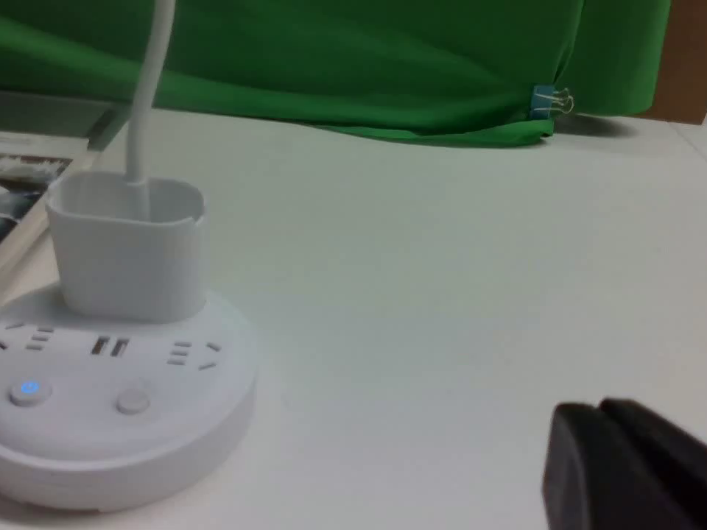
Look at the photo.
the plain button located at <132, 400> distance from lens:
27.9 centimeters
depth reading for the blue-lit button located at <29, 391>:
27.7 centimeters
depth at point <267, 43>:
60.0 centimeters
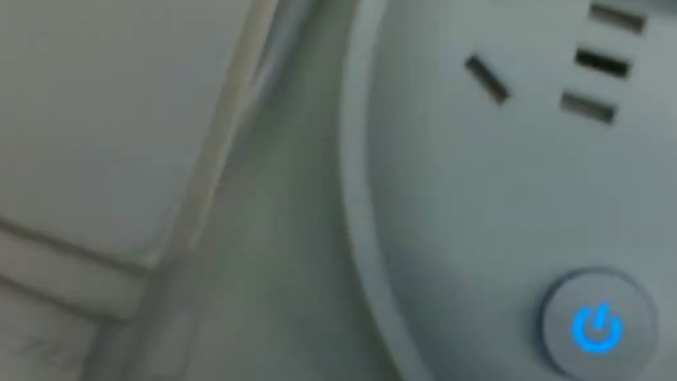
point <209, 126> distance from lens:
15.9 centimeters
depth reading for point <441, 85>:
16.1 centimeters
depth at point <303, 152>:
19.3 centimeters
